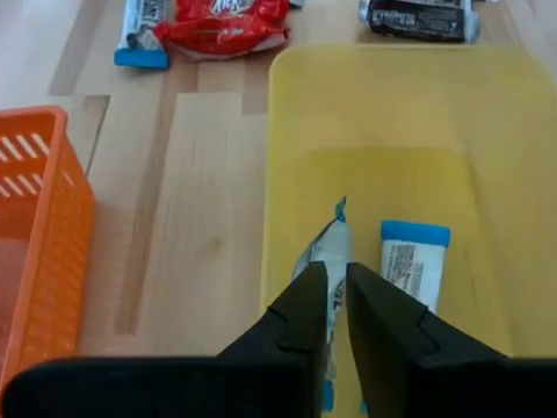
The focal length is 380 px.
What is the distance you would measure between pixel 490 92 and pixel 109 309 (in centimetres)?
22.2

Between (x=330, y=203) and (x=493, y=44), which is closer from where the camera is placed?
(x=330, y=203)

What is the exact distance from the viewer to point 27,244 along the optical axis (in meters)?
0.204

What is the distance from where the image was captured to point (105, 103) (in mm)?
254

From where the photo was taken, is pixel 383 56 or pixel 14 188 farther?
pixel 14 188

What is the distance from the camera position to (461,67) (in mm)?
182

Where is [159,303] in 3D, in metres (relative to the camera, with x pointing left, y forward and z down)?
(0.058, 0.188, 0.047)

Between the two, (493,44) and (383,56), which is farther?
(493,44)

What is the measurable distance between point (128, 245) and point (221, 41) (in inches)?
5.88

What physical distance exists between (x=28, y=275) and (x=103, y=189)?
9.2 centimetres

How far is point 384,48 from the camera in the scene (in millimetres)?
176

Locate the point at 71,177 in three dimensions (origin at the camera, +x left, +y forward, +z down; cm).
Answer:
(9.5, 18.0, -1.5)

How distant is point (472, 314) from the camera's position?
0.176 metres

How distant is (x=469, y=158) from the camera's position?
0.217m

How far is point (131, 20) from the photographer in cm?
27.4

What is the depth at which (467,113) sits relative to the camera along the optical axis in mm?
203

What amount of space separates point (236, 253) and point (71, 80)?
17.6cm
